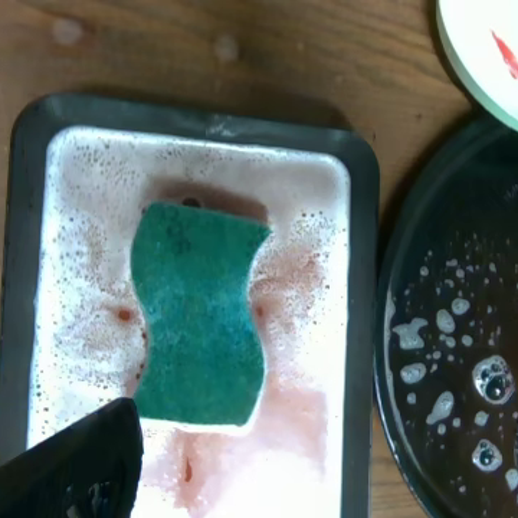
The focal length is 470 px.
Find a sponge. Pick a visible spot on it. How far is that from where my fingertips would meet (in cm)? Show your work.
Where the fingertips would meet: pixel (325, 425), depth ≈ 9.5 cm
Sponge: pixel (200, 315), depth ≈ 25.1 cm
Forward = object depth − fingertip depth = 25.1 − 9.5 = 15.6 cm
Right of the fingertips ≈ -6.9 cm
Down from the fingertips ≈ -0.4 cm
Total distance = √(forward² + right² + down²) = √(15.6² + (-6.9)² + (-0.4)²) = 17.1 cm
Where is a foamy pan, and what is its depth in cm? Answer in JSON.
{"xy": [26, 289], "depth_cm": 24.2}
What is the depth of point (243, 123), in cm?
27.1
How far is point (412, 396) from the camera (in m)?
0.31
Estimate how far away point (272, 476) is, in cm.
27.8
